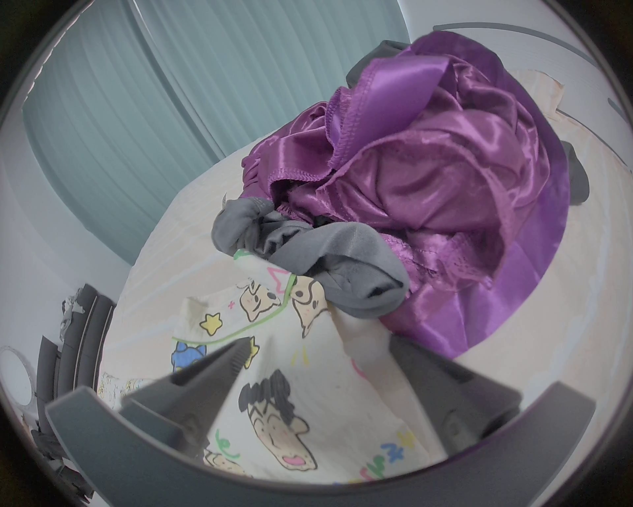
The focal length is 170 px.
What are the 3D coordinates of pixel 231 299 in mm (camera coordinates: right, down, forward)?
(-75, 41, 140)

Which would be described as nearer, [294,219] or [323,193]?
[323,193]

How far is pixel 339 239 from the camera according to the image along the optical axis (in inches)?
3.40

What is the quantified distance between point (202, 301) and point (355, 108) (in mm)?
191

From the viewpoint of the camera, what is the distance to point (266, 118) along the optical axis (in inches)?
37.76

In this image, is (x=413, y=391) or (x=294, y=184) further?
(x=294, y=184)

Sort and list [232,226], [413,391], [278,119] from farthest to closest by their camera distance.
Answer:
[278,119], [232,226], [413,391]

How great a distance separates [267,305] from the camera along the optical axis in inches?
4.88

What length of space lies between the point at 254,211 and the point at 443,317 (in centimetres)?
11.8

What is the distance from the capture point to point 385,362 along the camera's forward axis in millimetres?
80

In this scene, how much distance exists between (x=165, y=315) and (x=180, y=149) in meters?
1.35

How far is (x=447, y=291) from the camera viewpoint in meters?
0.07

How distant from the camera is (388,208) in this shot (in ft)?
0.26

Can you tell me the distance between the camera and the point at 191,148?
0.93 meters

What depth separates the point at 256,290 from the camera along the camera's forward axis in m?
0.14

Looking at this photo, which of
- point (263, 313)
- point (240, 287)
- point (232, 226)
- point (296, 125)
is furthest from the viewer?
point (296, 125)

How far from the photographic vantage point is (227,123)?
0.90 metres

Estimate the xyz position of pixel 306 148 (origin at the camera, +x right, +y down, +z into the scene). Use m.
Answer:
(-0.007, -0.074, 0.108)

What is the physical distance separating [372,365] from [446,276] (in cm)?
6.1

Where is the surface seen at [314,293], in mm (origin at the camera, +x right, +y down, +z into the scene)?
(-1, 23, 96)

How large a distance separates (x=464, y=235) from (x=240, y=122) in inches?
53.64

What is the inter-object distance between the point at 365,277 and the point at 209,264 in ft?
0.66

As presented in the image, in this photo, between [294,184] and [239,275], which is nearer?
[294,184]
